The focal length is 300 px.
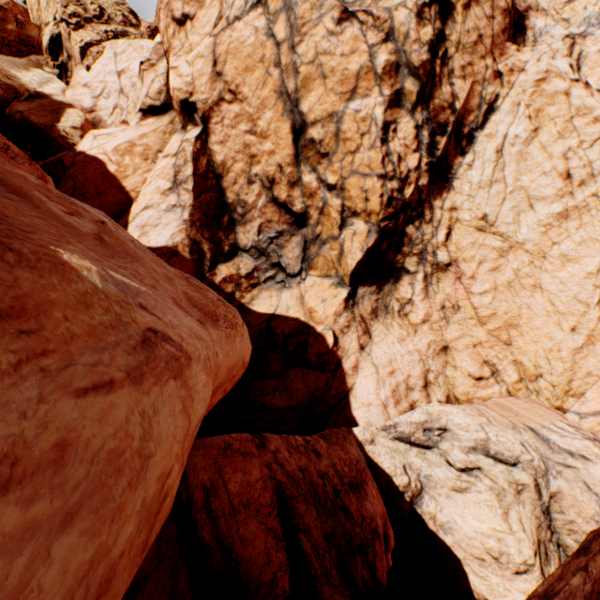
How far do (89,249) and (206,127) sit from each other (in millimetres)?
16044

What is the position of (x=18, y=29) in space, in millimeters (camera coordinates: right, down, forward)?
(-36623, -35161, 39000)

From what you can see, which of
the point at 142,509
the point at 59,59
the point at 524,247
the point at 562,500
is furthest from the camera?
the point at 59,59

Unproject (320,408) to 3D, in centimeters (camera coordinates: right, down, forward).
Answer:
(91, 488, 1352)

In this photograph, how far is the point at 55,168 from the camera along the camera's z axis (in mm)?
18922

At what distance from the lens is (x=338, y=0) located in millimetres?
13422

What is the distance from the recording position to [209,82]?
1608 centimetres

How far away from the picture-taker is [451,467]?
1170 centimetres

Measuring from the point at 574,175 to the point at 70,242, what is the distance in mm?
21531

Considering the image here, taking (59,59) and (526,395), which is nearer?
(526,395)

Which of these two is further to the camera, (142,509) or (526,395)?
(526,395)

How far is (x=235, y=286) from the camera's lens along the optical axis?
17.3 meters

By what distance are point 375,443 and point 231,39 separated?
20425 millimetres

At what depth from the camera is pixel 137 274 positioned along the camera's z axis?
15.4 ft

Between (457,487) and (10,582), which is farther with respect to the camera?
(457,487)

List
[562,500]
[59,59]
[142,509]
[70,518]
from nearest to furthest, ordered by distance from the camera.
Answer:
[70,518] < [142,509] < [562,500] < [59,59]

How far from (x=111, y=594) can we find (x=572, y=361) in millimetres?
19264

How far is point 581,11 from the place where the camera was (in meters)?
17.5

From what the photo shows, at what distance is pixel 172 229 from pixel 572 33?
2494cm

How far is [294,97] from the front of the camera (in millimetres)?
14805

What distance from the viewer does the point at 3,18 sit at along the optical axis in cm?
3791

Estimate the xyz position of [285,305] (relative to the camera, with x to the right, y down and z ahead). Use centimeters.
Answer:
(-83, 30, 1717)

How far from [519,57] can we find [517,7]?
10.2ft
